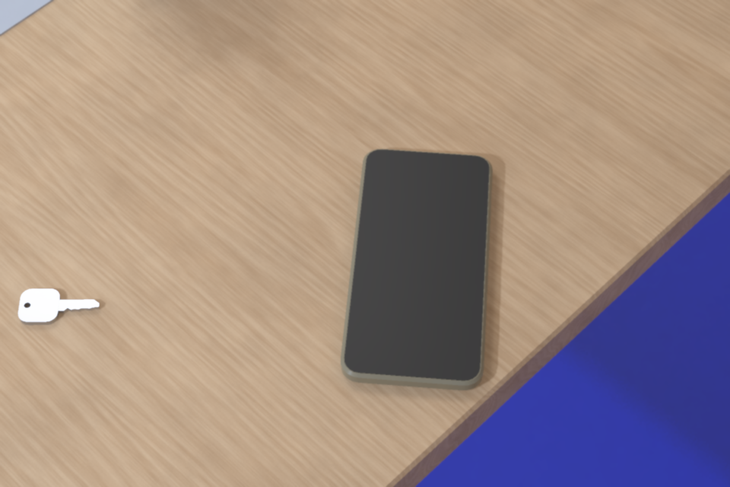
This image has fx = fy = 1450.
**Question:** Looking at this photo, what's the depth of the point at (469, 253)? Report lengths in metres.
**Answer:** approx. 0.800m

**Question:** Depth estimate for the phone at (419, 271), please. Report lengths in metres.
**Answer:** approx. 0.793m

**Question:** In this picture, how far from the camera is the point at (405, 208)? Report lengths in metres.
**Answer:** approx. 0.819m

